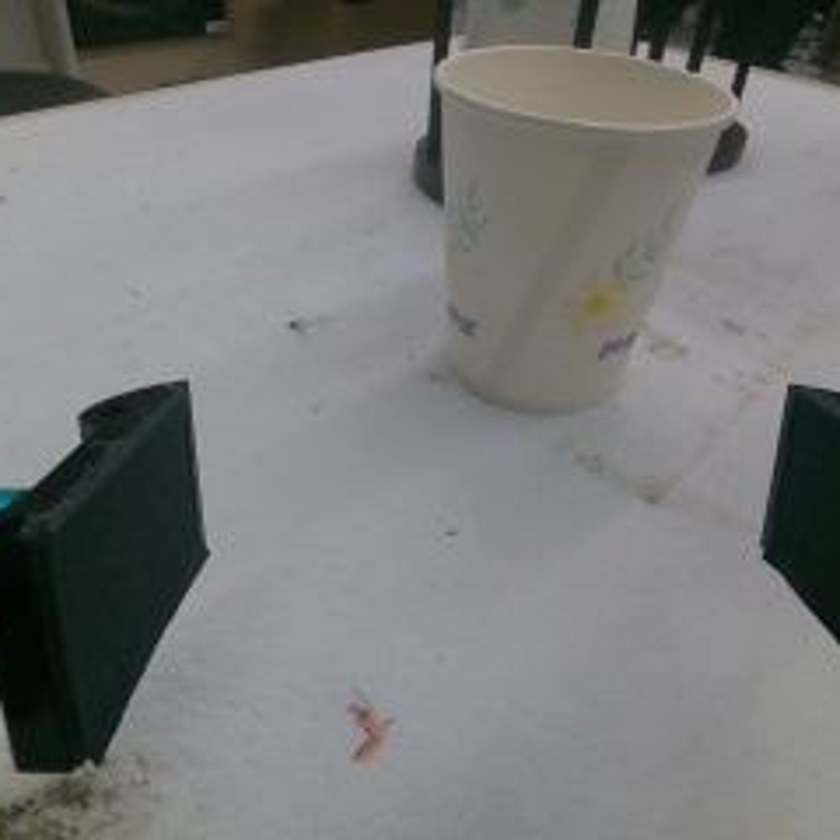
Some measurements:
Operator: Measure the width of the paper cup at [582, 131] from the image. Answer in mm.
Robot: approx. 58 millimetres
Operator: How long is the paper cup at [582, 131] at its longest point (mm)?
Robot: approx. 101 millimetres
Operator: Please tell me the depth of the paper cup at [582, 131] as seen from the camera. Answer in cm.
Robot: approx. 16.0 centimetres
